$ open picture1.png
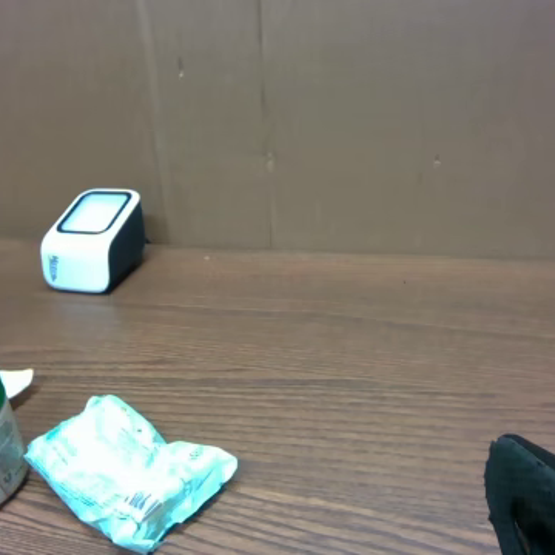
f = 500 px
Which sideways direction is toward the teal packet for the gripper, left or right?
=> left
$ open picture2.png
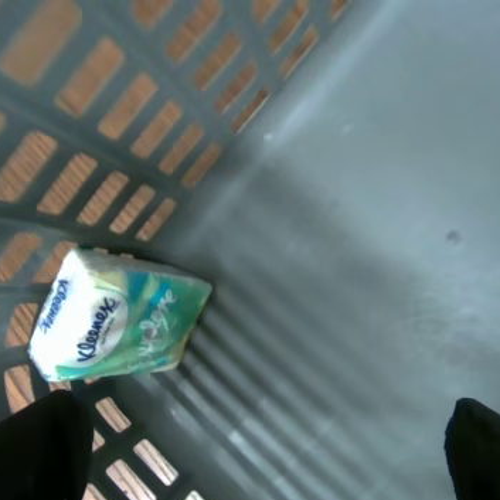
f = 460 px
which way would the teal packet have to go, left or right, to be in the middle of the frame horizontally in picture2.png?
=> right
